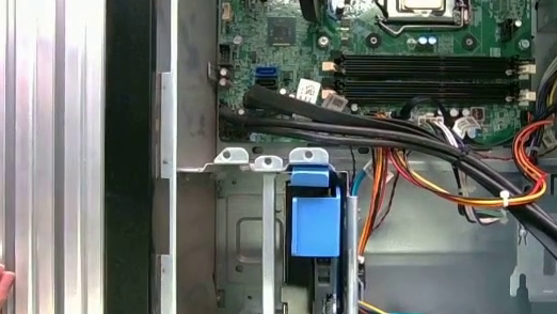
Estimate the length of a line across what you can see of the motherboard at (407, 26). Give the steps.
True span ≈ 24.6 cm
Edges: (219, 26), (531, 26)
Span in the image = 531 − 219 = 312 px
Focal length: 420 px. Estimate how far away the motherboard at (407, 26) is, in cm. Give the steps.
Distance = focal length × true span / span in the image = 420 × 24.6 / 312 = 33.1 cm
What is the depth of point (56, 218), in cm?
34.2
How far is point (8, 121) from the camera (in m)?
0.340
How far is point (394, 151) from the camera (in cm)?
27.2
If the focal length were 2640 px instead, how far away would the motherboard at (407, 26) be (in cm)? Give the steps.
Distance = focal length × true span / span in the image = 2640 × 24.6 / 312 = 208.2 cm
